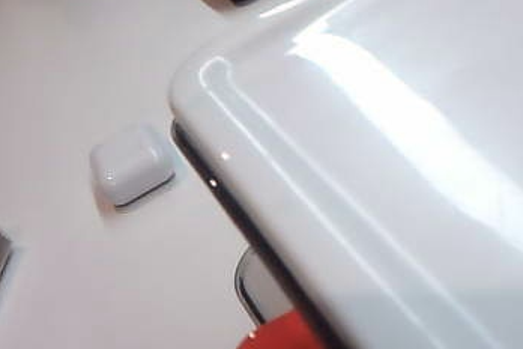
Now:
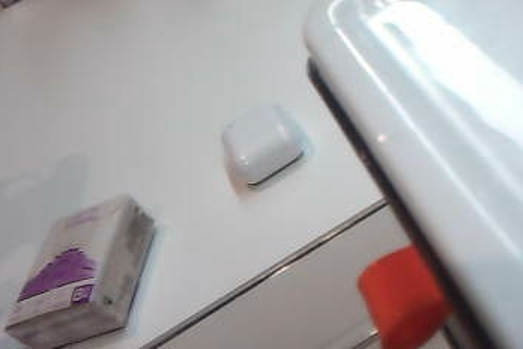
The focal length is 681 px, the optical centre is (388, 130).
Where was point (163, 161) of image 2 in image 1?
[26, 181]
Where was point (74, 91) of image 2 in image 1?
out of view
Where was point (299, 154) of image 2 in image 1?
[170, 176]
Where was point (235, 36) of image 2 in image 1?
[114, 55]
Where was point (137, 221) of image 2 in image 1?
out of view
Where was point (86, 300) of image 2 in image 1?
out of view
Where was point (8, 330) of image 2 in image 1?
out of view
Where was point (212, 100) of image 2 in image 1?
[85, 119]
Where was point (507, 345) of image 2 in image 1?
moved
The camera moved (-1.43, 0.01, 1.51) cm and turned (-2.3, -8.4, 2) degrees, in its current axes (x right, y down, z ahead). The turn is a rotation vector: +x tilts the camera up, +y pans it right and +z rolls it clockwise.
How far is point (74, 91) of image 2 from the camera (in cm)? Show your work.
Same point in image 1: out of view, so can't triangulate
Depth by eye ≈ 60.9 cm
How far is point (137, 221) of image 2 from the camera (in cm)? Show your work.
Same point in image 1: out of view, so can't triangulate
Depth by eye ≈ 38.6 cm
